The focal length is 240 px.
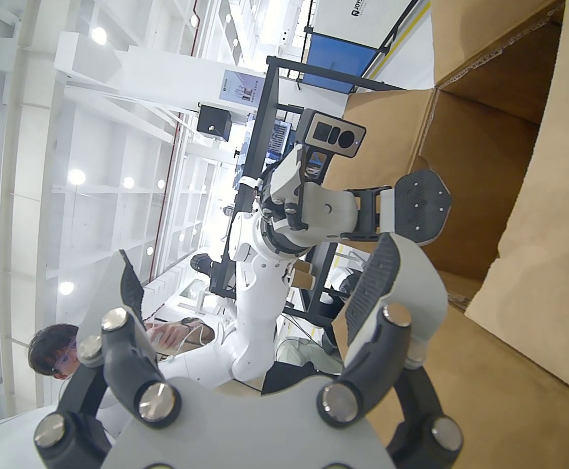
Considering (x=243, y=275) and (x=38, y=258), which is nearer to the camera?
(x=243, y=275)

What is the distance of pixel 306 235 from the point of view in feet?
0.754

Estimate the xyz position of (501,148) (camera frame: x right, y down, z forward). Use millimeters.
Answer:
(290, -113, 332)

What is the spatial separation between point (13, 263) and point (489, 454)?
4581 millimetres

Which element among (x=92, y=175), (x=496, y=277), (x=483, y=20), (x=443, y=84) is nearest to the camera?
(x=496, y=277)

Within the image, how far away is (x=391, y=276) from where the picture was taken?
0.086 metres

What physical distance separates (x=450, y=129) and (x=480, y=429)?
1.057ft

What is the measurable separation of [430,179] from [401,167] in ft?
0.510

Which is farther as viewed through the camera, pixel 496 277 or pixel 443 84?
pixel 443 84

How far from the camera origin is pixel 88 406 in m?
0.063

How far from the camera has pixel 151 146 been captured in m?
4.669

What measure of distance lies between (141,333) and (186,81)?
166.43 inches

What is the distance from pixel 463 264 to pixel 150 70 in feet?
14.669

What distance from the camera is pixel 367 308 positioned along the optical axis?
88 mm

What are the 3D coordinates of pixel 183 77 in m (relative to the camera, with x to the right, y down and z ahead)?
(-1.493, -2.280, 3.344)

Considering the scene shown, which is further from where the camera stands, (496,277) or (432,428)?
(496,277)

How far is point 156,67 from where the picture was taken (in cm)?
331.1

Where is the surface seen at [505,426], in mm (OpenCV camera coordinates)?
(118, 102, 131)

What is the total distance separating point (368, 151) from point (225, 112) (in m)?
3.686

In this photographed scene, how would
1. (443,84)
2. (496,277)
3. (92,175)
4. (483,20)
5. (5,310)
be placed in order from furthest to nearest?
(92,175) > (5,310) > (443,84) > (483,20) > (496,277)

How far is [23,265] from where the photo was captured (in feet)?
9.243

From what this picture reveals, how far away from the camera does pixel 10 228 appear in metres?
2.779

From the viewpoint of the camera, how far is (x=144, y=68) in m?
3.307
